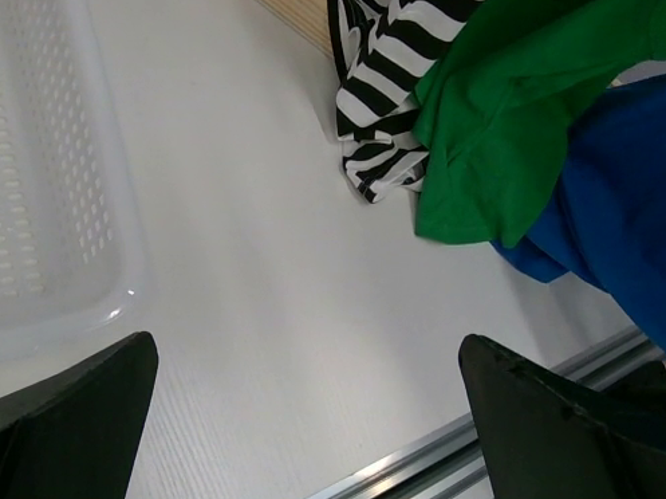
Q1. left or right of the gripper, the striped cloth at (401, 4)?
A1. Right

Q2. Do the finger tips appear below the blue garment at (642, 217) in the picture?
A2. Yes

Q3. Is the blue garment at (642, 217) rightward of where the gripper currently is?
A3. Yes

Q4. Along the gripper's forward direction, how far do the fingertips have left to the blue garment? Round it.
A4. 0.26 m

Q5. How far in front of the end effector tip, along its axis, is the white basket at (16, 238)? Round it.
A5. 0.16 m

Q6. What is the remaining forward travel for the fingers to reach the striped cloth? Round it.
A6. 0.30 m

